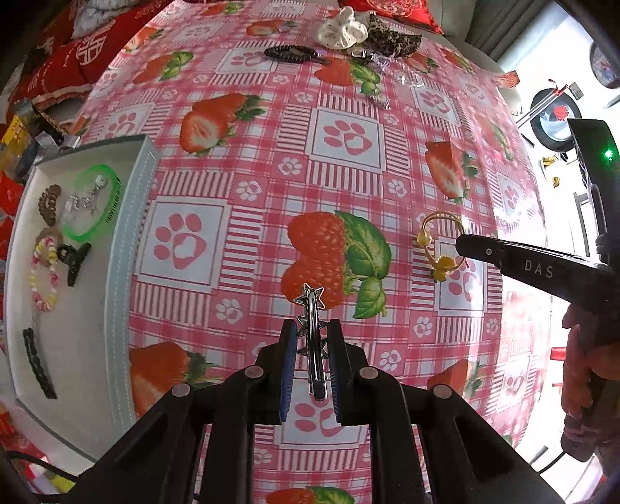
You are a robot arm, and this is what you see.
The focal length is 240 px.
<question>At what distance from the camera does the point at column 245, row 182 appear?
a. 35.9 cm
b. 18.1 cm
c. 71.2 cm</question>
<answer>b</answer>
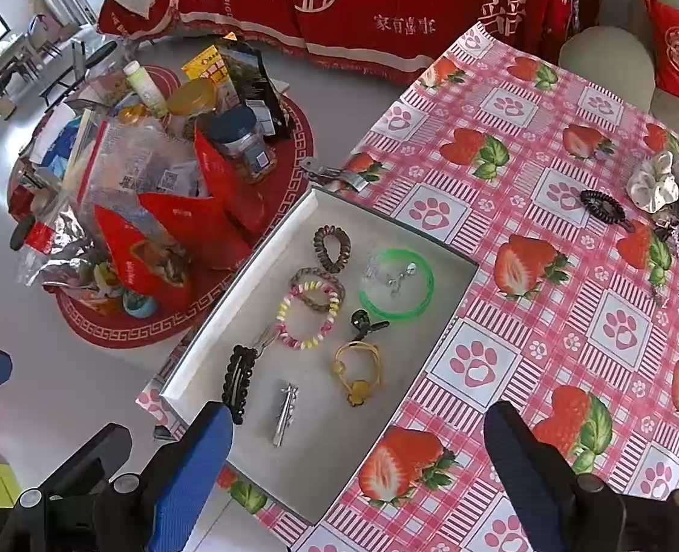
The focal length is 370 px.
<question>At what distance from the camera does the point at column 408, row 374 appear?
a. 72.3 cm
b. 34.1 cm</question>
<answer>b</answer>
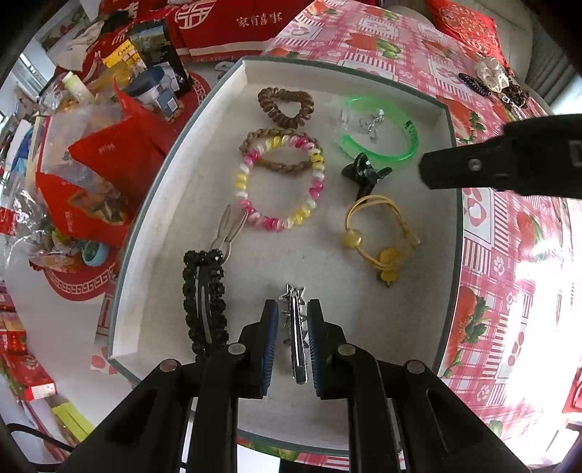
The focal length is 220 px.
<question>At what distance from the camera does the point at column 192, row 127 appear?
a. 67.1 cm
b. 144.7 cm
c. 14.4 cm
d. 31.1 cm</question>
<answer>c</answer>
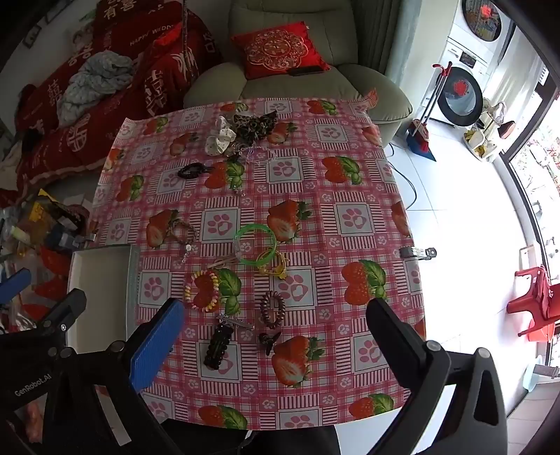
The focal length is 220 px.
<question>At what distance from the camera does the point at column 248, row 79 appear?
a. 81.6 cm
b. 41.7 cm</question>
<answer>a</answer>
